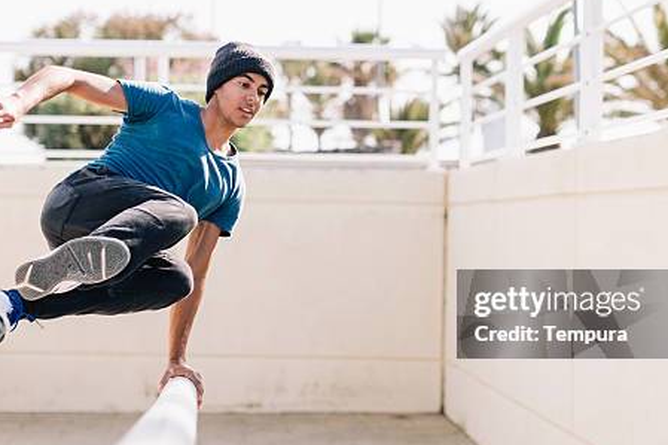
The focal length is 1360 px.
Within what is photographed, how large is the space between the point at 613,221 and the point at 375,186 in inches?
178

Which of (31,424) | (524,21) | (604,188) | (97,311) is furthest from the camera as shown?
(31,424)

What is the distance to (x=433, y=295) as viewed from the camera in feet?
35.6

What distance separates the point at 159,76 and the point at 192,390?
281 inches

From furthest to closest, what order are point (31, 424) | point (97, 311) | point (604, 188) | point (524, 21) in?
point (31, 424), point (524, 21), point (604, 188), point (97, 311)

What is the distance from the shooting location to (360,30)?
143ft

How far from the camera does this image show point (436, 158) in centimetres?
1110

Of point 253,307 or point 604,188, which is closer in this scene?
point 604,188

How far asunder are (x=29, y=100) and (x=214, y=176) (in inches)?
43.6

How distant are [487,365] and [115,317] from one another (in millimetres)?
3065

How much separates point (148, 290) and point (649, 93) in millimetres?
19013

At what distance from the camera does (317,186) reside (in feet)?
35.4

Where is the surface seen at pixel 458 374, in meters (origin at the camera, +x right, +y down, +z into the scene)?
(0.94, 1.14, 10.22)

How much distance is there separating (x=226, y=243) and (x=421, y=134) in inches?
977

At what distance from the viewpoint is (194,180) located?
4.90 meters

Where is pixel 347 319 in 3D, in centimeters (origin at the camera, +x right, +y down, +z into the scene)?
(11, 77, 1078)

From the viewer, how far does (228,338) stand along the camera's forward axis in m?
10.7

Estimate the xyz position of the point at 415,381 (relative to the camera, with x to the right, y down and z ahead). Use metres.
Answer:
(0.65, 1.27, 10.85)

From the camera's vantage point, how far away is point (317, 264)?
425 inches

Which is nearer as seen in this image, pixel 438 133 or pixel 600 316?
pixel 600 316

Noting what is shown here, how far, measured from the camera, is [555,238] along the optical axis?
748 cm

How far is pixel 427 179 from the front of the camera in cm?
1091

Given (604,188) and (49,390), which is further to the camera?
(49,390)
